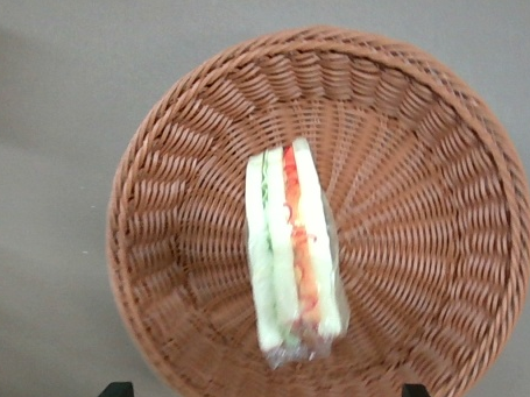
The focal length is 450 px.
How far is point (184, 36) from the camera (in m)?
0.343
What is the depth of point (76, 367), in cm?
38.6
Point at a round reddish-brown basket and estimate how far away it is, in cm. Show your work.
Location: (422, 175)
Endpoints: (136, 339), (505, 134)
Apparent span = sqrt((505 - 136)^2 + (339 - 134)^2) = 422 px
True span: about 29.1 cm
Distance from the camera = focal length * true span / apparent span = 450 * 29.1 / 422 = 31.0 cm
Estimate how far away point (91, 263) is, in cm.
37.2
